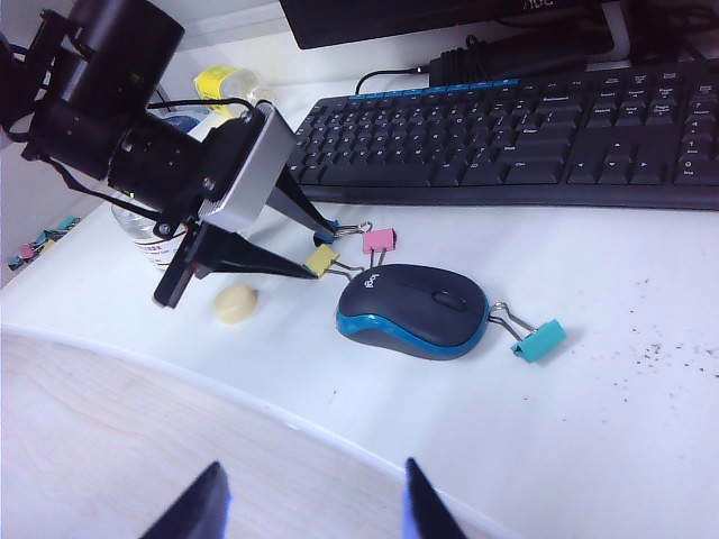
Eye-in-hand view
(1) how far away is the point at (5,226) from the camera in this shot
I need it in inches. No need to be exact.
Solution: 30 in
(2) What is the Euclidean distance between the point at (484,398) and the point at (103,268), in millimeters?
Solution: 427 mm
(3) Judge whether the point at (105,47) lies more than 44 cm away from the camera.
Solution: no
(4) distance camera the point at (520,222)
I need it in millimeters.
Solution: 365 mm
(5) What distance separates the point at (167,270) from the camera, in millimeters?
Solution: 341 mm
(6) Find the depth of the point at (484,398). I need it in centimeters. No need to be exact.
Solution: 27 cm
